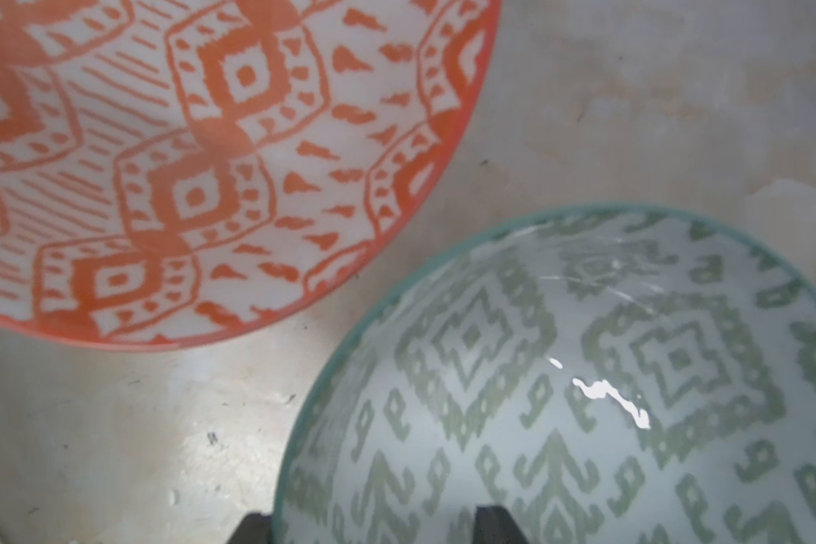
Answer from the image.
The gripper needs to line up with the orange-geometric bowl @ (99, 42); what side-to-side move does that take?
[a] right 2.6 inches [b] left 2.6 inches
-> b
The gripper needs to line up with the grey-green bowl @ (583, 434); what side-to-side move does that take?
[a] right 2.1 inches [b] left 2.1 inches
-> a
Which vertical way does the arm shift, in its camera's picture, to aim straight at the orange-geometric bowl @ (99, 42)?
[a] up [b] down
-> a
With 2 inches more along my pointing direction, would I still be short of the orange-geometric bowl @ (99, 42)?
[a] Yes [b] No
-> a
